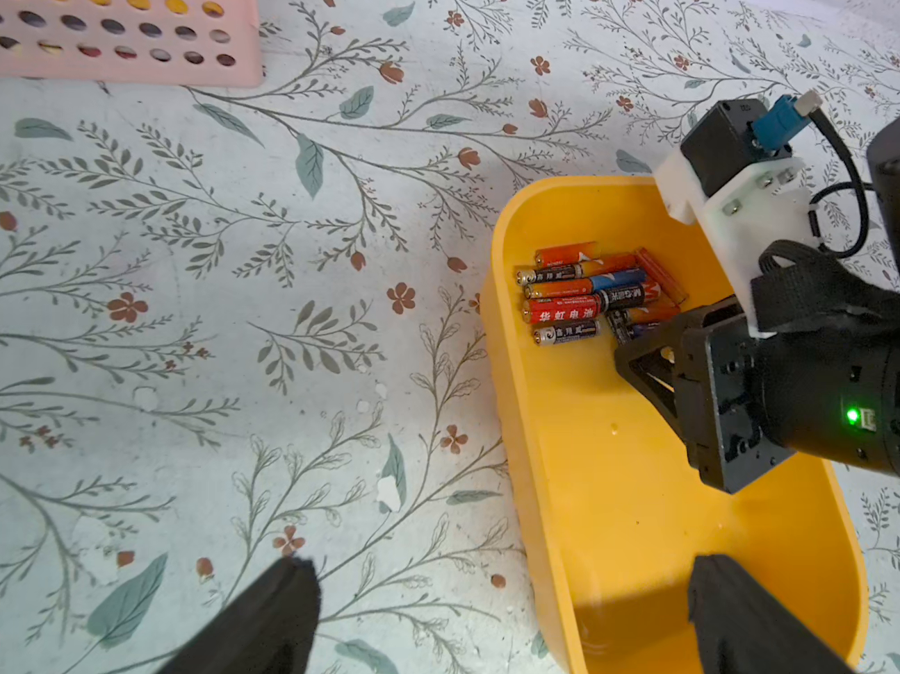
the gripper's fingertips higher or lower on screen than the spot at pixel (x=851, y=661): Higher
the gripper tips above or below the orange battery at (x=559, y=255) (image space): Below
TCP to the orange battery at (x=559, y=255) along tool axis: 8.4 in
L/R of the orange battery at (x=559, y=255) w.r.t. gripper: Right
